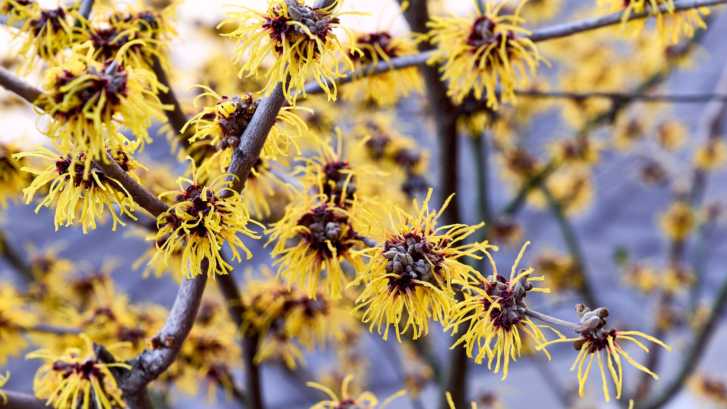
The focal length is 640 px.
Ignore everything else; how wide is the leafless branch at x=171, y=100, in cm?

0.5 centimeters

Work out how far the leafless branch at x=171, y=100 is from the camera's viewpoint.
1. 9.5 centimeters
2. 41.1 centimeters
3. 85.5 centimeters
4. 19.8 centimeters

4

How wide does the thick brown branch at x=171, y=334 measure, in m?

0.007 meters

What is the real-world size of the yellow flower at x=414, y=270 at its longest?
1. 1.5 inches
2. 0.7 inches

1

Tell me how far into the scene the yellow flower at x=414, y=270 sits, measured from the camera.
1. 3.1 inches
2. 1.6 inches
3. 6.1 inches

3

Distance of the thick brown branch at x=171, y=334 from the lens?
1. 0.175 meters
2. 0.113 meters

1

